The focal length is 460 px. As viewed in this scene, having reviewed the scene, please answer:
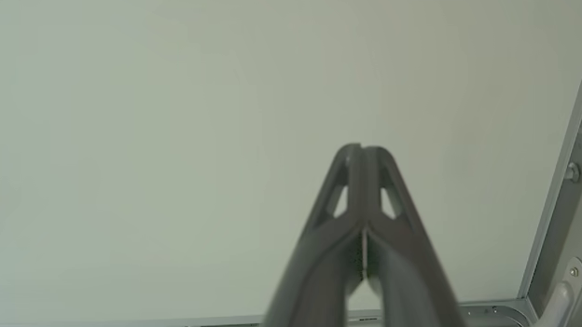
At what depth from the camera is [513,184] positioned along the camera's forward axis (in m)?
0.772

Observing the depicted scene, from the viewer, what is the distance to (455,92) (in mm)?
678

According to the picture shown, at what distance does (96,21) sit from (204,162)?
25.6 centimetres

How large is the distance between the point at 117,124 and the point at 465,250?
0.647 m

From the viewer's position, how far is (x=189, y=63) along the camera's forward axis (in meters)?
0.659

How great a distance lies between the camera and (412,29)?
62.4cm

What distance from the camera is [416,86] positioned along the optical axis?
67.3 centimetres

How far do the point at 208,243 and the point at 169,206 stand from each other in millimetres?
101

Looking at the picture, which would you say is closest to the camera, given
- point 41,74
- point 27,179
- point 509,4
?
point 509,4

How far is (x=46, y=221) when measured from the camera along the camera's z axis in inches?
31.92

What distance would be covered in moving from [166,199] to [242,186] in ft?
0.416

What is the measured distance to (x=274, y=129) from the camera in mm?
718

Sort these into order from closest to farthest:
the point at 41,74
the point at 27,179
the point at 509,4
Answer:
the point at 509,4
the point at 41,74
the point at 27,179

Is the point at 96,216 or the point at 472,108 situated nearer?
the point at 472,108

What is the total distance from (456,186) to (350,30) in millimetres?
341

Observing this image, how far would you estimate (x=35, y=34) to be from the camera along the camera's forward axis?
2.084ft

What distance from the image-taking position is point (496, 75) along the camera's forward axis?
0.659m

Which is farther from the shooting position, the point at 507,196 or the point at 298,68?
the point at 507,196

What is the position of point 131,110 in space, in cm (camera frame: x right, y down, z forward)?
(-23.1, -7.9, 69.9)

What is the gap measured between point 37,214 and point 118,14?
14.96 inches

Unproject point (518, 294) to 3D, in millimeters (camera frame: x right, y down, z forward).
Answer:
(471, 276, 927)

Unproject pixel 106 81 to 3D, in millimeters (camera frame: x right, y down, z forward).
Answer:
(-259, -117, 674)

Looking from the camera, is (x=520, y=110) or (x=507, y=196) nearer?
(x=520, y=110)
